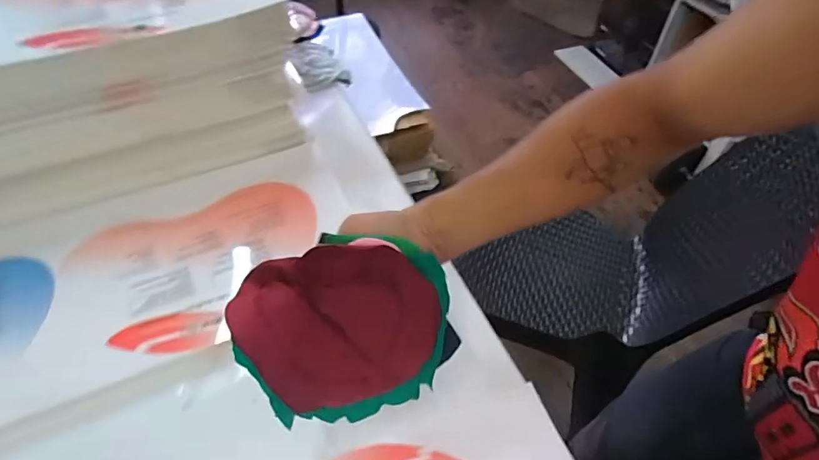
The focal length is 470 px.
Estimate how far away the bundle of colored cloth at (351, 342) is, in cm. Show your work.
Edge pixels: (226, 324), (449, 326)
Real size: about 19.2 cm
Apparent size = sqrt((449 - 226)^2 + (326 - 324)^2) = 223 px
Depth = focal length * real size / apparent size = 470 * 19.2 / 223 = 40.5 cm
